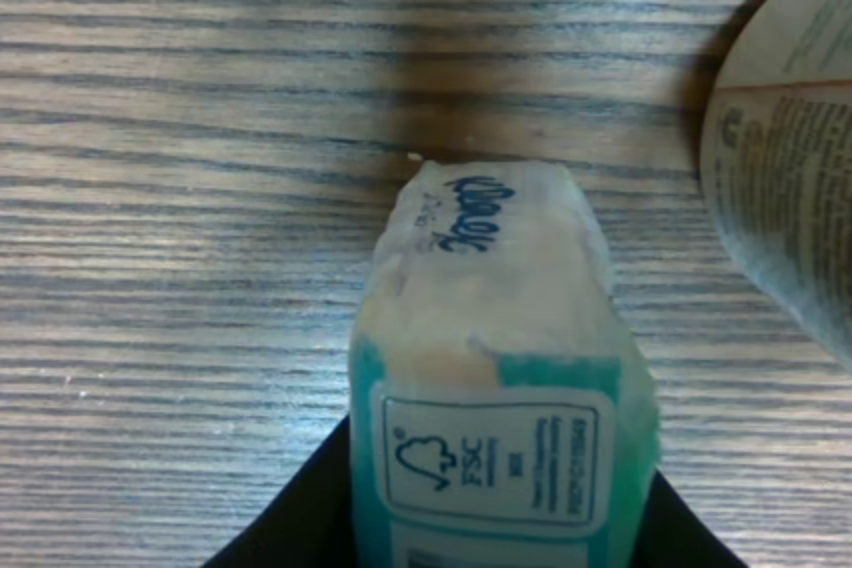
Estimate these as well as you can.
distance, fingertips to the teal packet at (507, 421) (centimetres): 4
